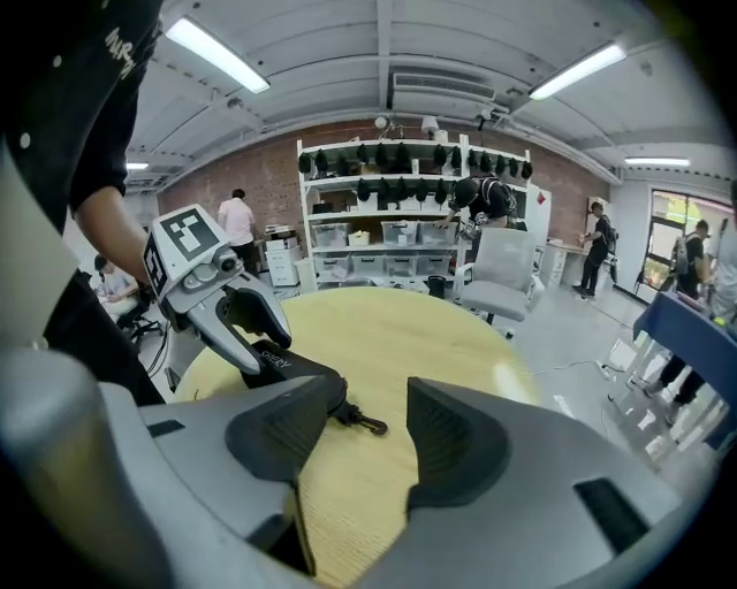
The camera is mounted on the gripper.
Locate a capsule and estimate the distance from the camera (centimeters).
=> not in view
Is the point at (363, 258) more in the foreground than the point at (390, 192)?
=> no
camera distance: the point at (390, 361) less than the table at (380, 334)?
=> yes
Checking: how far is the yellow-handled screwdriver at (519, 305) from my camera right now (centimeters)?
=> not found
